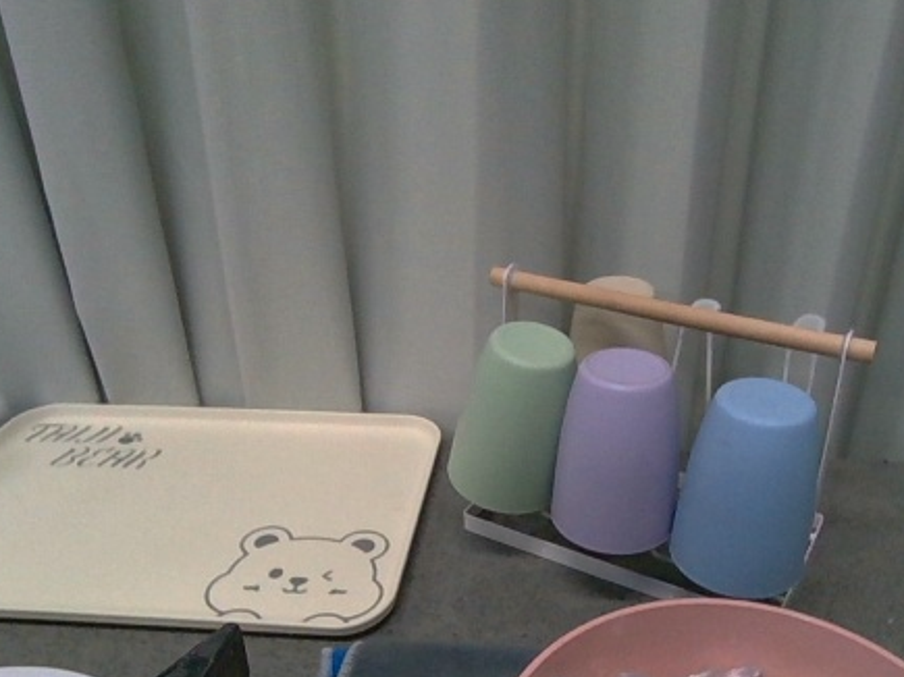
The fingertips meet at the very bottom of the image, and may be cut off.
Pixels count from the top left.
What's the approach-axis offset to the pink bowl near (821, 669) from the fingertips, in inches?

8.0 inches

Which horizontal and vertical shift centers the end effector on the pink bowl near (821, 669), in inches?

right by 5.4 inches / down by 8.0 inches

